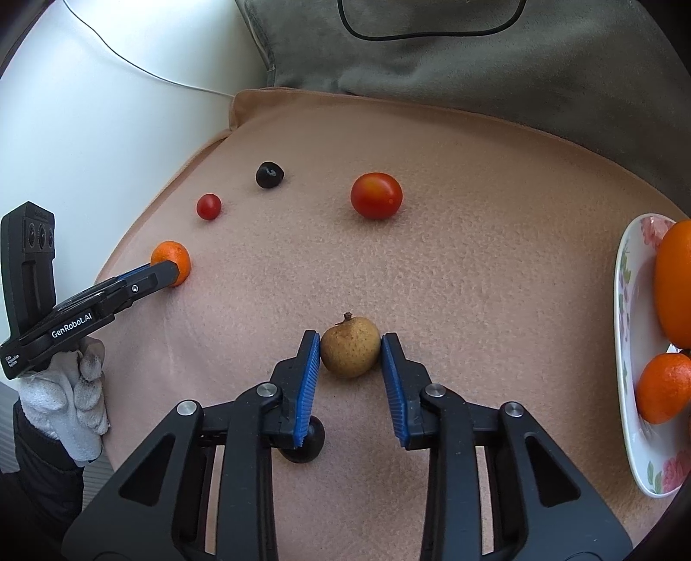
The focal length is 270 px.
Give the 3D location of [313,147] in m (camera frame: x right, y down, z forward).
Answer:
(-0.033, -0.121, 0.237)

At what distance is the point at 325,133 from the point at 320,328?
0.657 feet

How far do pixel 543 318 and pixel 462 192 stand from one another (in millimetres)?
99

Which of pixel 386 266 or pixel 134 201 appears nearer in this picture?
pixel 386 266

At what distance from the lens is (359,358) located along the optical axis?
0.11 m

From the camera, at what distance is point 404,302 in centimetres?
13.8

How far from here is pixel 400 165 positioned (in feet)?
0.63

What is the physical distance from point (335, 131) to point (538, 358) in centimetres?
25.6

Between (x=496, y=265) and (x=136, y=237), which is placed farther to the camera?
(x=136, y=237)

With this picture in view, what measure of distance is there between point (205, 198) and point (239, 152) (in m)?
0.10

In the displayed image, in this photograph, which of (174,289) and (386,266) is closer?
(386,266)

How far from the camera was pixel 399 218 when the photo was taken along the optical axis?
0.550ft

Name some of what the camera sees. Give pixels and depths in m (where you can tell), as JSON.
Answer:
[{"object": "blanket", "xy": [475, 281], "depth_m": 0.132}, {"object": "brown fruit", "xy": [350, 348], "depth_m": 0.110}, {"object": "plate", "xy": [626, 276]}]

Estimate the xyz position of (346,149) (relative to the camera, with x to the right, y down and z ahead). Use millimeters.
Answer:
(-1, -110, 221)

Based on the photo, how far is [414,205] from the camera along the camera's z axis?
0.17 meters

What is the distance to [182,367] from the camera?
5.83 inches

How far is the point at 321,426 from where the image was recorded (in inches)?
4.06

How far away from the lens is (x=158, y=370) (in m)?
0.15
